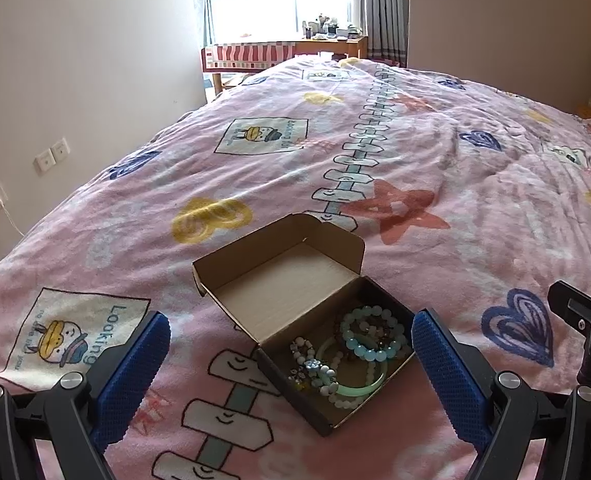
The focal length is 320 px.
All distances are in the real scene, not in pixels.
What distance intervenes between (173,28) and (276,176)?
1.662 meters

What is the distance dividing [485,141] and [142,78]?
1677 millimetres

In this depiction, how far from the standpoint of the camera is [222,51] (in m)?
1.928

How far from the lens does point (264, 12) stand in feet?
7.486

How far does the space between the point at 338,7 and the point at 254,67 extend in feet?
3.176

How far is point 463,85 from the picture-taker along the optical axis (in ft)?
3.611

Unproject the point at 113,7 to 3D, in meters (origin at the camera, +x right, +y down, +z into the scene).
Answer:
(-0.910, -1.162, 1.069)

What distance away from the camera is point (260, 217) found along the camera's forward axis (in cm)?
46.4

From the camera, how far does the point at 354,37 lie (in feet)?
6.136

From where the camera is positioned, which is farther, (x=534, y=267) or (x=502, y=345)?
(x=534, y=267)

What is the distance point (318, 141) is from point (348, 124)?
120 millimetres

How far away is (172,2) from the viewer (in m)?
1.390

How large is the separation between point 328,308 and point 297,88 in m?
0.806

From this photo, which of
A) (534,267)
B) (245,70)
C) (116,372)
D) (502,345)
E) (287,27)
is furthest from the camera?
(287,27)

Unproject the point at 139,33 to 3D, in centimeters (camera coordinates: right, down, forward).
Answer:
(-84.3, -111.7, 129.4)

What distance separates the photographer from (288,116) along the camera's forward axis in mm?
747

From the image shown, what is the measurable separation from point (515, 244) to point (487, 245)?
0.059 m

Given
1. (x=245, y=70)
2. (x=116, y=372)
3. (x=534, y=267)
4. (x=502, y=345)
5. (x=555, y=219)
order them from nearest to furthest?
1. (x=116, y=372)
2. (x=502, y=345)
3. (x=534, y=267)
4. (x=555, y=219)
5. (x=245, y=70)

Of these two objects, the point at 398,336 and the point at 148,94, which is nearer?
the point at 398,336

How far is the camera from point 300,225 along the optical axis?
40.8 centimetres

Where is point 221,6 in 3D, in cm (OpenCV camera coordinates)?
(-68.9, -219.8, 232.6)

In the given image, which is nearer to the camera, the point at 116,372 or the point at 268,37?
the point at 116,372

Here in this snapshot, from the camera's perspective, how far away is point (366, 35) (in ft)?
6.488
